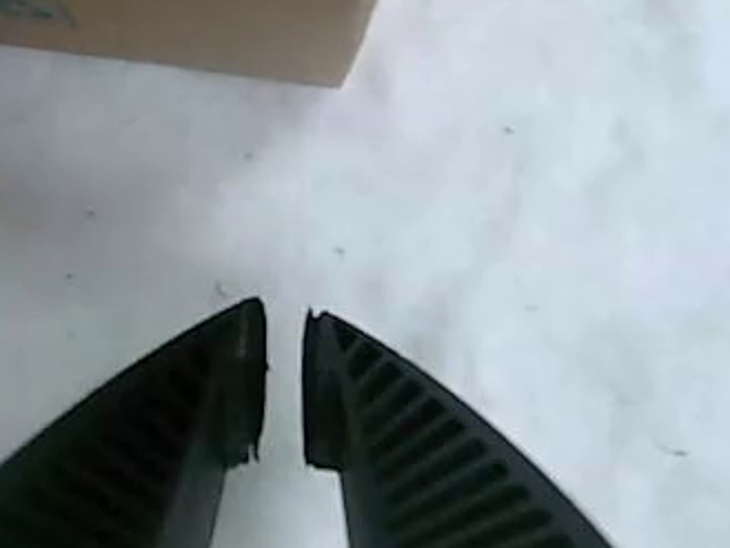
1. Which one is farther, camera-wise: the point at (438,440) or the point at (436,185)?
Farther: the point at (436,185)
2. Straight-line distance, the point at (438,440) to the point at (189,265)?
I get 0.065 m.
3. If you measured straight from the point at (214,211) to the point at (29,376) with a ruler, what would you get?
Roughly 0.040 m.
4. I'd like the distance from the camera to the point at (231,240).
The point at (231,240) sits about 0.163 m away.
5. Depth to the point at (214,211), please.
That's 0.163 m.
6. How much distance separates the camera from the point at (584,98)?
0.164 m or so.
